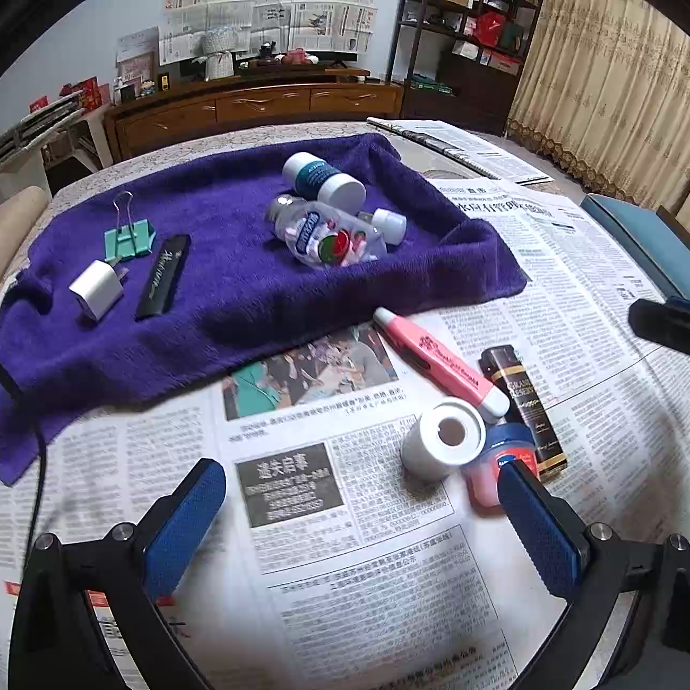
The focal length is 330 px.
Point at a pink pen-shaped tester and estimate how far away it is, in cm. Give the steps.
Location: (437, 361)
Edges: (374, 312), (501, 413)
Apparent size = sqrt((501 - 374)^2 + (413 - 312)^2) = 162 px
Actual size ≈ 8.6 cm
Depth = focal length * actual size / apparent size = 330 * 8.6 / 162 = 17.5 cm
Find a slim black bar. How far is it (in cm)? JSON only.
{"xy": [163, 276], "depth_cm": 17.1}
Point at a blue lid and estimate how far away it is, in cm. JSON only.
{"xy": [509, 434], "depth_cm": 13.5}
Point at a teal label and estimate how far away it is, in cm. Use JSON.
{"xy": [322, 178], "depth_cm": 21.1}
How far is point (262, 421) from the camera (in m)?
0.146
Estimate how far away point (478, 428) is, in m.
0.126
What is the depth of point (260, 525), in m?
0.121
